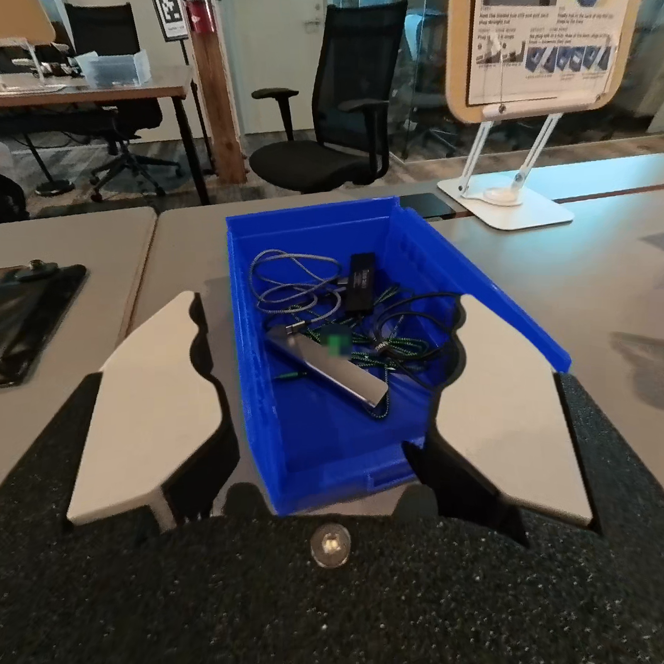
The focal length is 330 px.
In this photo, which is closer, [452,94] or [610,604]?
[610,604]

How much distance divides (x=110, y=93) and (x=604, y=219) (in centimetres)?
166.4

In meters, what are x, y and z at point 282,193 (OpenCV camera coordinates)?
(-0.356, -0.988, 2.308)

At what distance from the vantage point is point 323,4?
112.88 inches

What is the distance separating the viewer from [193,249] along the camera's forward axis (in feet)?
1.690

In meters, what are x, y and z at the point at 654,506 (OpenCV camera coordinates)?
(0.055, 0.029, 0.059)

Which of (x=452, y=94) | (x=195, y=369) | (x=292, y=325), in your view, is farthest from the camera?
(x=452, y=94)

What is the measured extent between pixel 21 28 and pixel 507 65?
1.727m

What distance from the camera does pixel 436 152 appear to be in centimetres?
295.0

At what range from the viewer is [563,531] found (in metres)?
0.056

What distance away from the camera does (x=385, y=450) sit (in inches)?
9.13

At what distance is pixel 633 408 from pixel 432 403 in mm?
350

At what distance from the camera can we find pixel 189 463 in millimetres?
65

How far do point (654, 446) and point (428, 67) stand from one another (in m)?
3.553

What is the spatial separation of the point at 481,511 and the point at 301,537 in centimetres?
3.6

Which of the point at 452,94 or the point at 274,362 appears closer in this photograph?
the point at 274,362

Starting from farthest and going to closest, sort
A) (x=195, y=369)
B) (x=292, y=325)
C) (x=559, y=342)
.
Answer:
(x=559, y=342), (x=292, y=325), (x=195, y=369)

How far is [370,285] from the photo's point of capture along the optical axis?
390 mm

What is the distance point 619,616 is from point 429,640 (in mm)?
27

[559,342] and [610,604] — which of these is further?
[559,342]

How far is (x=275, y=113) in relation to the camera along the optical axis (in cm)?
337.7

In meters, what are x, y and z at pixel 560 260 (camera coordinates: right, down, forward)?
(0.335, -0.108, 0.486)

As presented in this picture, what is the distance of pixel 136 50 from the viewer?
207.4 centimetres
